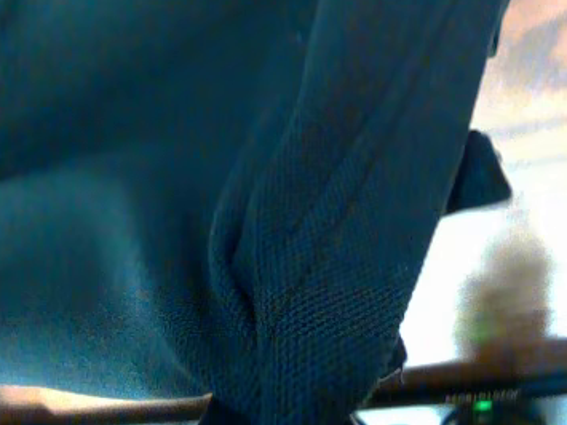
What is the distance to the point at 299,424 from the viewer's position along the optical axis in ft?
0.22

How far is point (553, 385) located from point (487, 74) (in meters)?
0.19

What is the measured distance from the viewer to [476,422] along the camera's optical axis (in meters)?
0.32

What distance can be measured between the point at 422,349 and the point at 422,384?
28 millimetres

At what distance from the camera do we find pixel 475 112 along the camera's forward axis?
0.29m

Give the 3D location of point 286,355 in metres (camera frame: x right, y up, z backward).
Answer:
(0.001, -0.023, -0.085)

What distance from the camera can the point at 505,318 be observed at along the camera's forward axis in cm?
32.8

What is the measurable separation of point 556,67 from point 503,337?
16.7 cm

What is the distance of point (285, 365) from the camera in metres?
0.09

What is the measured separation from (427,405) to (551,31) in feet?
0.77

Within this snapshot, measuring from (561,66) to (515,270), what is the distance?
12.1 centimetres

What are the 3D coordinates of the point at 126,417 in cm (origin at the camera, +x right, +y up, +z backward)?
(-14.0, -18.3, -46.6)

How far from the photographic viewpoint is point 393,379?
14.48 inches

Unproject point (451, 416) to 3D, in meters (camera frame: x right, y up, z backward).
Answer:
(0.105, -0.128, -0.333)

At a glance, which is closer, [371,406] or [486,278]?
[486,278]

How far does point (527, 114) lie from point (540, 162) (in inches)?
1.11

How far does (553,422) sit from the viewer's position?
11.80 inches

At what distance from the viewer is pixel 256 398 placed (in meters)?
0.07

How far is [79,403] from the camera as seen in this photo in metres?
0.48
